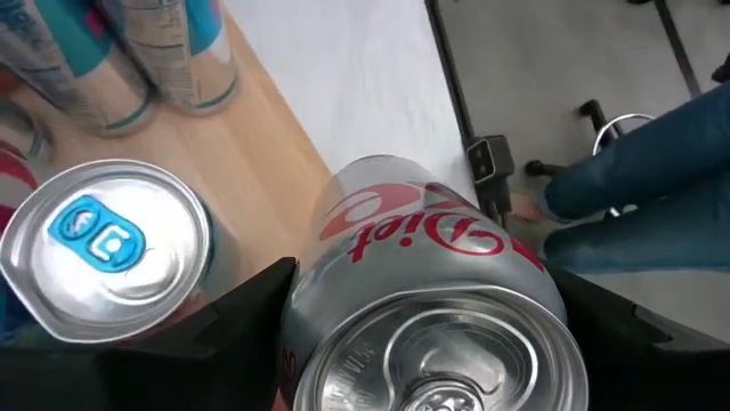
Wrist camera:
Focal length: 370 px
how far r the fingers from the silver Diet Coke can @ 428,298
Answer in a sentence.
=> Measured at the fingertips, my distance to the silver Diet Coke can @ 428,298 is 1.8 inches.
